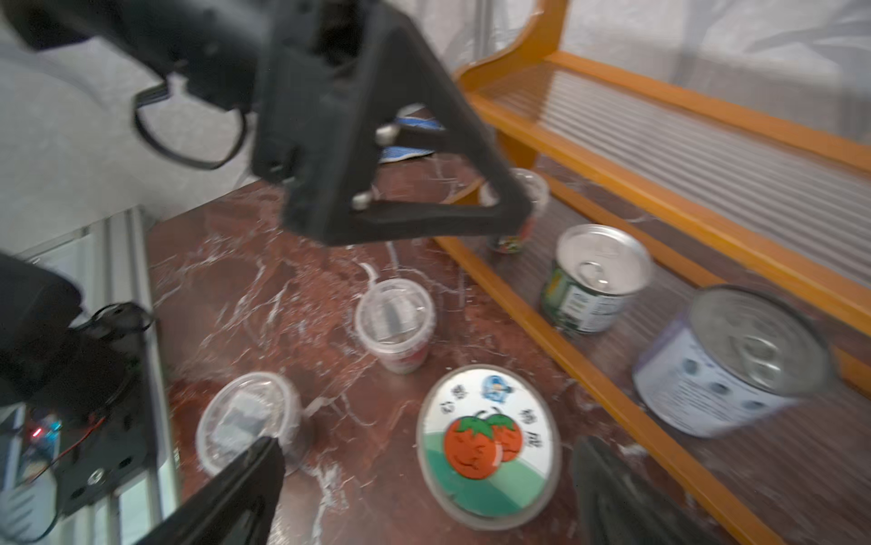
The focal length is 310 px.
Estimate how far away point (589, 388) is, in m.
0.258
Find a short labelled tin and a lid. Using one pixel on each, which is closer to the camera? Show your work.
Short labelled tin: pixel (603, 264), depth ≈ 26.4 cm
Lid: pixel (488, 436), depth ≈ 18.3 cm
Comparison: 18.3 < 26.4
Closer to the camera: lid
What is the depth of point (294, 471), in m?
0.255
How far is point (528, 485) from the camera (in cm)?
16.7
